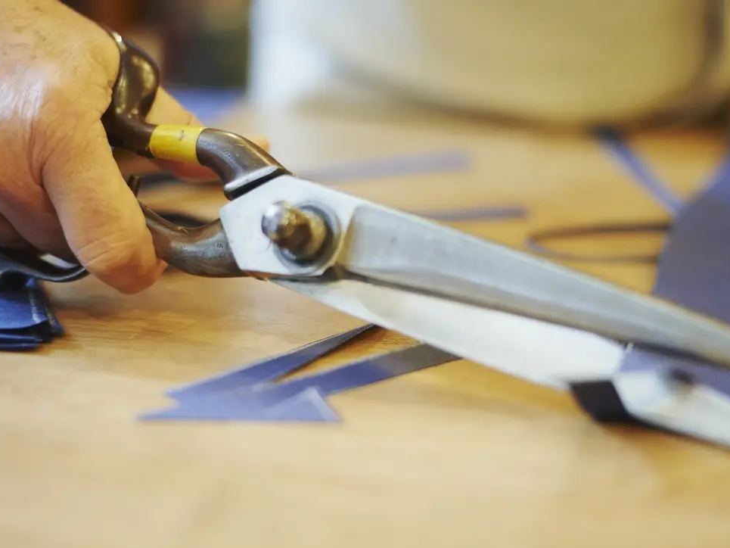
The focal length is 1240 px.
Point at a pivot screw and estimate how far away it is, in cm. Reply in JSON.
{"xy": [295, 230], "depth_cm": 38.0}
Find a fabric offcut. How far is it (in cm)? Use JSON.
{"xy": [297, 392], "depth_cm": 39.0}
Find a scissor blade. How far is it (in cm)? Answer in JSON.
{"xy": [500, 281], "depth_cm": 36.8}
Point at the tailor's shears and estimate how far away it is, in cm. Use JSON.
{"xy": [398, 267], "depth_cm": 38.2}
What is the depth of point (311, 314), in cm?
44.7
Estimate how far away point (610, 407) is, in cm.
36.8
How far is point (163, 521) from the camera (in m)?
0.331
